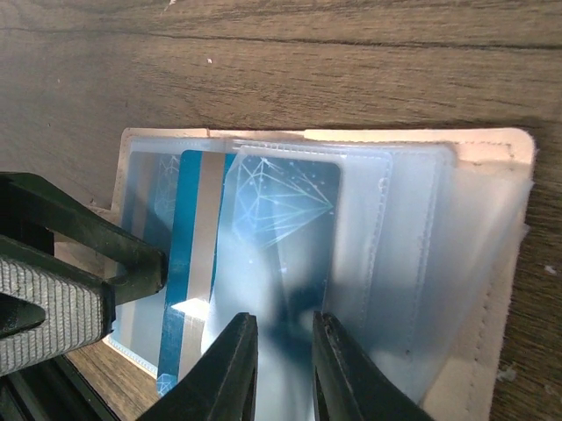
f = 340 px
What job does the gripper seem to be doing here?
Handling cards in a card holder
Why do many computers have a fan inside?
The fan moves air to keep the parts from overheating.
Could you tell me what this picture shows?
A black gripper reaches over an open holder with a pale tan edge and clear plastic sleeves, some with blue cards in them, on a dark wooden surface.
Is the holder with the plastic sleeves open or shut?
It is lying open.
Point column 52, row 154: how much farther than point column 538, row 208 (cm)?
Roughly 14.0 centimetres.
